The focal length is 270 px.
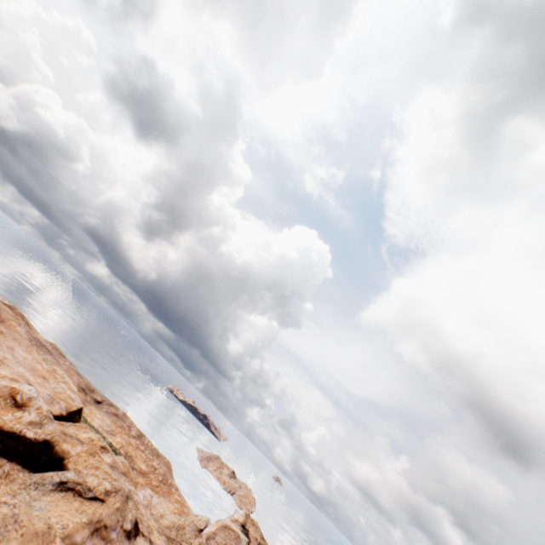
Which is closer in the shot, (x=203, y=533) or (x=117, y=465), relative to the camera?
(x=117, y=465)

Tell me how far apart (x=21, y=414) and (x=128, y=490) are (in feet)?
35.4

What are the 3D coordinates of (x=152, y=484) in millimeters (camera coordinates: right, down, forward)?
(-16858, 29606, 38125)

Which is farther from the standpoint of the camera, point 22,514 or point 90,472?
point 90,472

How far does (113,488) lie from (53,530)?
9461 mm

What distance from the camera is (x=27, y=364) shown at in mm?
28094

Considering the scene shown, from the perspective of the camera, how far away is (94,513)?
18453mm

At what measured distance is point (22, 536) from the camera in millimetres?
11891

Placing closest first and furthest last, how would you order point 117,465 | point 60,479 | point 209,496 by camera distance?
point 60,479 → point 117,465 → point 209,496

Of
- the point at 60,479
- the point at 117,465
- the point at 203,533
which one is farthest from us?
the point at 203,533

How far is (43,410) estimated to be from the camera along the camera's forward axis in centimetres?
2177

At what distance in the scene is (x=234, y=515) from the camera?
4050cm

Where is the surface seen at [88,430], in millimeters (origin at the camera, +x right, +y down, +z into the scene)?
(-17088, 14710, 25375)

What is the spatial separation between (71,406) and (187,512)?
24934mm

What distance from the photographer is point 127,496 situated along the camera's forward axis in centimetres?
2255

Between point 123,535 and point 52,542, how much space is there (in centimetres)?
940

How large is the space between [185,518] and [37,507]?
2750 centimetres

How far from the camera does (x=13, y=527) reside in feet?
38.9

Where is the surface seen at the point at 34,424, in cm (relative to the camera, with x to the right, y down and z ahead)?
(-1788, 1142, 2047)

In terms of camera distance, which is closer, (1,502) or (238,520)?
(1,502)

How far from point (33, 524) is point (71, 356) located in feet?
266

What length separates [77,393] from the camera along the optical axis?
3484cm

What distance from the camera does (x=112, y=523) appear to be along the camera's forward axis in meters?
19.3
